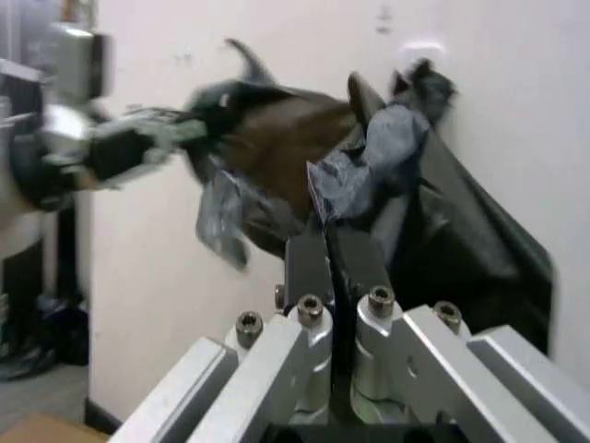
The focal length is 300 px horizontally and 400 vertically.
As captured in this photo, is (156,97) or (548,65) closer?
(548,65)

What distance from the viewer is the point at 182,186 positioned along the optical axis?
2.118 feet

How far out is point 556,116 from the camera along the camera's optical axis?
322mm

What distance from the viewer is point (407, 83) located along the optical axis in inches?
14.54

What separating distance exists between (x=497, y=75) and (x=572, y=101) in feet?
0.243

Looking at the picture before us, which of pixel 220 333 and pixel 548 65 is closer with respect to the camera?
pixel 548 65

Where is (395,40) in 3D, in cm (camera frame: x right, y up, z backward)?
(14.3, 19.2, -41.1)

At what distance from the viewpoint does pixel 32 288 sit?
1018mm

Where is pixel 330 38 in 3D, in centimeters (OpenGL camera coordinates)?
(5.9, 21.6, -46.1)

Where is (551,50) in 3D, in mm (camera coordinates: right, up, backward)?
(286, 144, -324)

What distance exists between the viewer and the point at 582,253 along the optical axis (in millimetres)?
313

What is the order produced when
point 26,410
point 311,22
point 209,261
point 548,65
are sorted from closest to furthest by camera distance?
1. point 548,65
2. point 311,22
3. point 209,261
4. point 26,410

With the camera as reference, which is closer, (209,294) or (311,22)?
(311,22)

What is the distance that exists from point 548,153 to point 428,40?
0.174 metres

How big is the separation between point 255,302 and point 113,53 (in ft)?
2.104

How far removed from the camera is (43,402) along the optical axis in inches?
33.49

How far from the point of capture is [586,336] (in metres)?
0.313

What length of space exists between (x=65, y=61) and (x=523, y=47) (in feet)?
1.529

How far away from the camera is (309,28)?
1.573ft

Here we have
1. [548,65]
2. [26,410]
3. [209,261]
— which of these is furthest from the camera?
[26,410]

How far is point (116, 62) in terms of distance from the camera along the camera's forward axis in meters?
0.771

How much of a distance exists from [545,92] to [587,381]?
23.7 centimetres

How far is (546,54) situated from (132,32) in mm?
824
